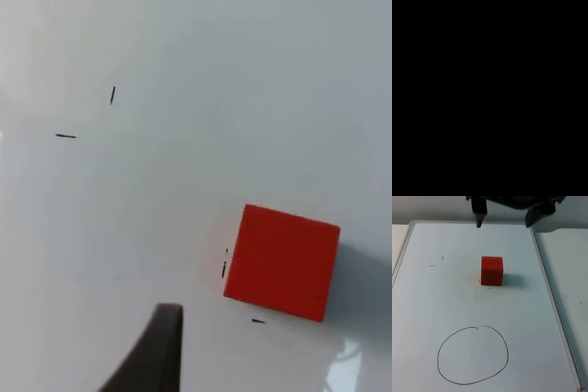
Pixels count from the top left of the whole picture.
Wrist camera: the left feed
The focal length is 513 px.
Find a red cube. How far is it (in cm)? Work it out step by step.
Location: (283, 260)
Edges: (235, 250), (331, 274)
Size in pixels = sqrt((331 - 235)^2 + (274 - 250)^2) = 99 px
Physical size ≈ 4.8 cm
Distance from the camera = focal length * physical size / size in pixels = 513 * 4.8 / 99 = 24.9 cm
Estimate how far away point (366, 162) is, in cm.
31.8
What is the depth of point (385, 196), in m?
0.31
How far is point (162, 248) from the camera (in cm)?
31.8
